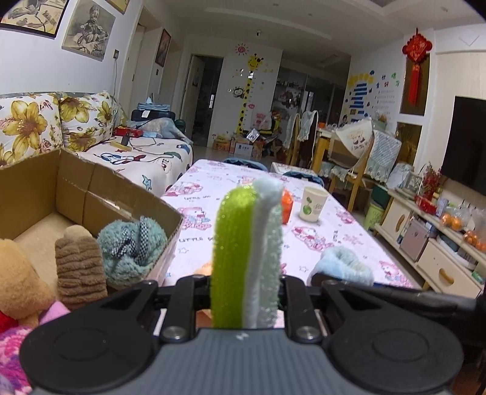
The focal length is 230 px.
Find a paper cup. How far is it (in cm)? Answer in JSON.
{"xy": [314, 198], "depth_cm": 49.4}
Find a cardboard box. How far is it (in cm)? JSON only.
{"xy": [53, 191], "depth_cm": 21.4}
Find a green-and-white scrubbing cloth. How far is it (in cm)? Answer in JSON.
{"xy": [245, 277], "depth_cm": 7.5}
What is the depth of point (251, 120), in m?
3.392
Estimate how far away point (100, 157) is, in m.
0.900
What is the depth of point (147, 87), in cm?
214.8
